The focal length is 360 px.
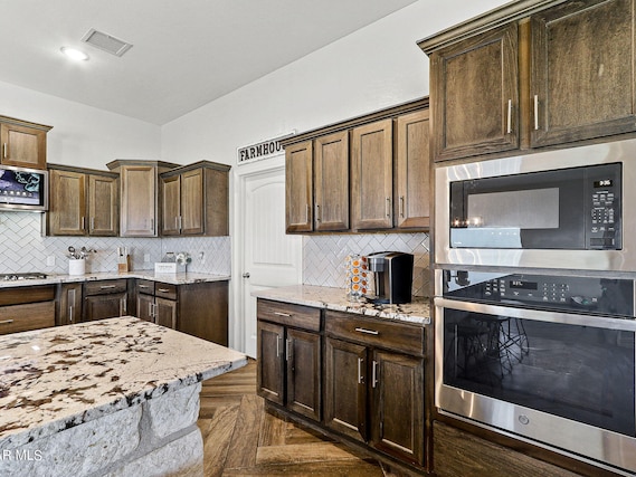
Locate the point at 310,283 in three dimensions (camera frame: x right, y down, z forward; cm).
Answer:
(-7, 42, 333)

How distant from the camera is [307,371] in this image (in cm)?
245

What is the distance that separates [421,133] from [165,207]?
344cm

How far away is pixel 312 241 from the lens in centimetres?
332

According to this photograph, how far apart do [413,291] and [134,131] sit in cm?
453

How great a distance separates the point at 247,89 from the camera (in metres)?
4.04

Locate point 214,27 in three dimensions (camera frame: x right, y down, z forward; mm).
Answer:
(-861, -1752, 2959)

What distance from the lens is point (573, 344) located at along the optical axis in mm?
1454

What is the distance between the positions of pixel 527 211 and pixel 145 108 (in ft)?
15.6

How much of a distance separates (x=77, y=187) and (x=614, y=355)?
5000 millimetres

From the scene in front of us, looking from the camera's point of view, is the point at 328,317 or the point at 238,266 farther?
the point at 238,266

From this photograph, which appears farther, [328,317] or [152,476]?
[328,317]

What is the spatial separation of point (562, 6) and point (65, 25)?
11.4 ft

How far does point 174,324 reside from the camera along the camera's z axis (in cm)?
372

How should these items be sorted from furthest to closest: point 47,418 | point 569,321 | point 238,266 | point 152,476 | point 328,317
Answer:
point 238,266 > point 328,317 > point 569,321 > point 152,476 > point 47,418

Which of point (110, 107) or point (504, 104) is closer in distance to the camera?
point (504, 104)

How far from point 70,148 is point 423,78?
4258 mm

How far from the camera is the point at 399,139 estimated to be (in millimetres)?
2306

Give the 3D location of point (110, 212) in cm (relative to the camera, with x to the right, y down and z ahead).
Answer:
(-260, -32, 449)

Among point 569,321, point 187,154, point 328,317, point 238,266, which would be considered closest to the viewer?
point 569,321

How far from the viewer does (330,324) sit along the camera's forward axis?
2.32 meters

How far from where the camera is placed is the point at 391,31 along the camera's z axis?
2780 mm

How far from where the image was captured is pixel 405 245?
2635 millimetres
